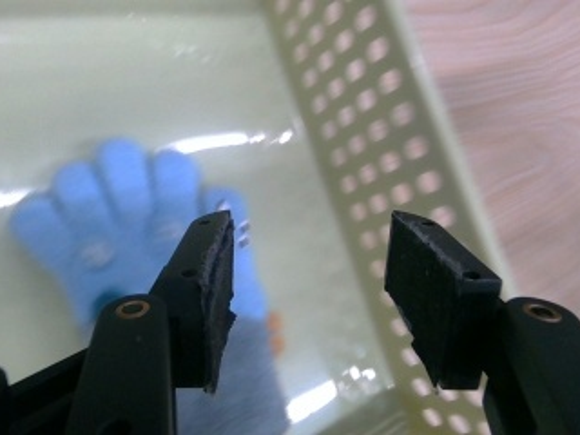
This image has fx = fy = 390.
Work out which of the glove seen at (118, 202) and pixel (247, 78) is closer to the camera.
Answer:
the glove seen at (118, 202)
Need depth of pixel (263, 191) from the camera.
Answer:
206 millimeters
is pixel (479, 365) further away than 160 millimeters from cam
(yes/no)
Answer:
no
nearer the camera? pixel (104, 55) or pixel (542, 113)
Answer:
pixel (104, 55)
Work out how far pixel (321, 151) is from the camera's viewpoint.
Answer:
216 millimeters
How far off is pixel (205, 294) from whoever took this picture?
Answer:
73 millimeters
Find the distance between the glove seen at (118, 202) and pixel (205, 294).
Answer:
104 millimeters
